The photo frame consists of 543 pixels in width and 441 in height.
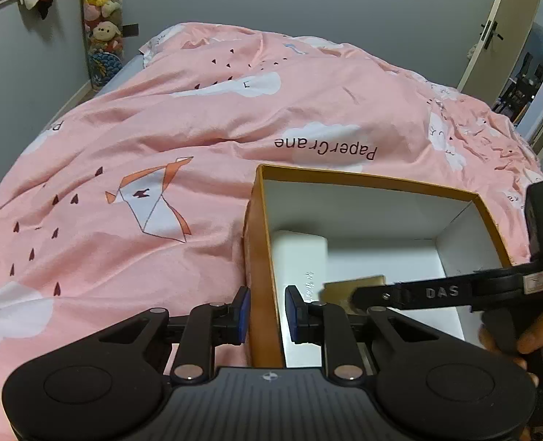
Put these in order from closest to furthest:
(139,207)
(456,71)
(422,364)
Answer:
(422,364)
(139,207)
(456,71)

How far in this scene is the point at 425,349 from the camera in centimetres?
6.1

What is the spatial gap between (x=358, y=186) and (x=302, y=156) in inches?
6.52

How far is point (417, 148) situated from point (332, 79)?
20.4 cm

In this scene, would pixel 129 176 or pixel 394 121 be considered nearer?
pixel 129 176

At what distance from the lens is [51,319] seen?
5.80 inches

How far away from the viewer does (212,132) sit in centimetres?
35.6

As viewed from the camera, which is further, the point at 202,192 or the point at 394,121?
the point at 394,121

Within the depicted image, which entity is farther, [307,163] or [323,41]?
[323,41]

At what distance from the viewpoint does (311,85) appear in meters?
0.45

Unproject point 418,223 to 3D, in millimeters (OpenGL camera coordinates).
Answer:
(195, -4, -325)

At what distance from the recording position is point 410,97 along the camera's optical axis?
46.3 centimetres

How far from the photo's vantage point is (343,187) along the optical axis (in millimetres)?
251

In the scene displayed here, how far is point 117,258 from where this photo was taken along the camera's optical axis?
22.0cm

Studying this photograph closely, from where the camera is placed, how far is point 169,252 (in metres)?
0.23

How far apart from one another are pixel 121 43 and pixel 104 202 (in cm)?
180.6

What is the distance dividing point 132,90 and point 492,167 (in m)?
0.87

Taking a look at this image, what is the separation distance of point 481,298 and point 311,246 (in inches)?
7.15

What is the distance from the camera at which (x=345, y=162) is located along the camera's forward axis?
422mm

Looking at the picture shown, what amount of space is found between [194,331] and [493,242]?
0.35m

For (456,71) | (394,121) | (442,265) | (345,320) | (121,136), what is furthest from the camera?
(456,71)

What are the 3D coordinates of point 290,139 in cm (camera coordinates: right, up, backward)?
(2.9, 12.0, -38.9)

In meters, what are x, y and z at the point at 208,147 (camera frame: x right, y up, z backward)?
(-0.085, 0.099, -0.354)
